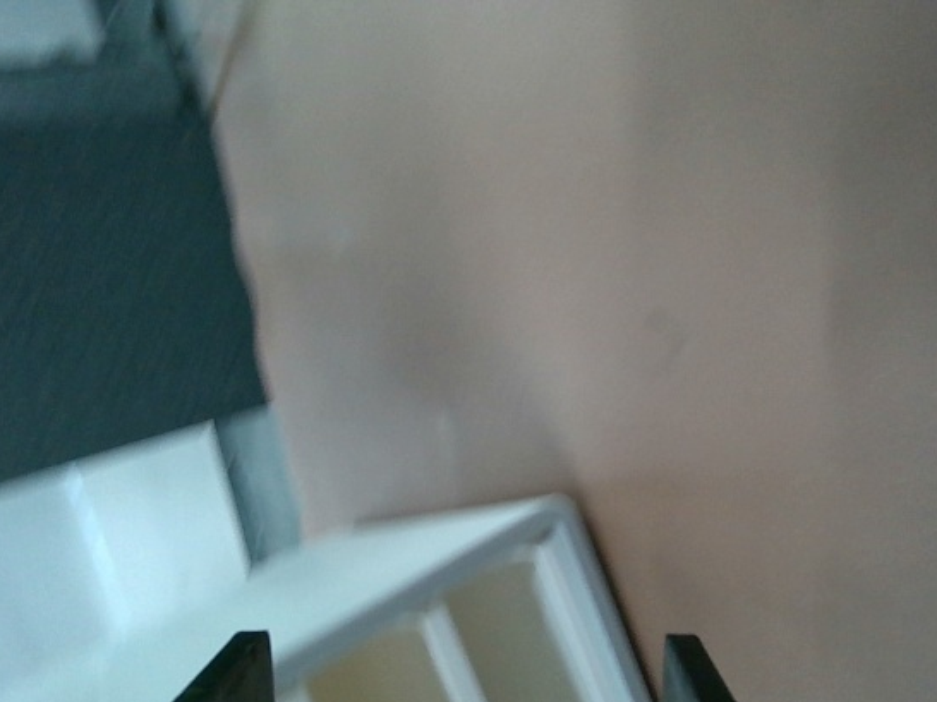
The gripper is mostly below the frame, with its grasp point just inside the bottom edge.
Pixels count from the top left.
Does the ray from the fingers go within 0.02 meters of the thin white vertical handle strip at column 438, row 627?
no
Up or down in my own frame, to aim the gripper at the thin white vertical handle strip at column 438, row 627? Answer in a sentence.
Shift down.
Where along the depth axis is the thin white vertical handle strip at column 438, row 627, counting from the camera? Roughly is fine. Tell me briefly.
Estimated at 0.30 meters.
